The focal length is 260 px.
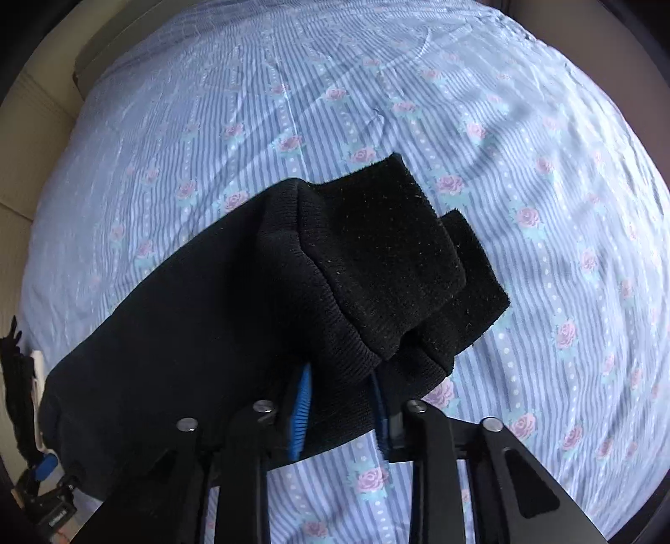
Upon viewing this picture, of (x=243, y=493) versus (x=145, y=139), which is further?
(x=145, y=139)

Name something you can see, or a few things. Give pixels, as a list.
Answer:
- ribbed cuffs [389,259]
- pants [251,314]

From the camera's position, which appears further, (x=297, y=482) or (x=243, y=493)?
(x=297, y=482)

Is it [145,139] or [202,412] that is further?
[145,139]

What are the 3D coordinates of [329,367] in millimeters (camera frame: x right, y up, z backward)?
(-3, -34, -107)

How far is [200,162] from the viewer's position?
0.225m

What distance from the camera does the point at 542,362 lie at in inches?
5.62

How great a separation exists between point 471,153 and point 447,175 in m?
0.039

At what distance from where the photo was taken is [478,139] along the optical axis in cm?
18.4

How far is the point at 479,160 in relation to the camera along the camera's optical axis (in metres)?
0.179

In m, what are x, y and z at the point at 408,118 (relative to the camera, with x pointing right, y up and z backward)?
(0.066, 0.157, -0.198)

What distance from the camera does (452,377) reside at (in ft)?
0.505

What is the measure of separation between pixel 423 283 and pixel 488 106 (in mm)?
240

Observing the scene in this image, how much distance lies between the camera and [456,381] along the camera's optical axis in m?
0.153

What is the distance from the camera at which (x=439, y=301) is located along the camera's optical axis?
0.113 meters

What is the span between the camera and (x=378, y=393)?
0.294ft

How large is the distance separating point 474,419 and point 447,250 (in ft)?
0.409

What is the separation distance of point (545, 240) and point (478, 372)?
120 millimetres
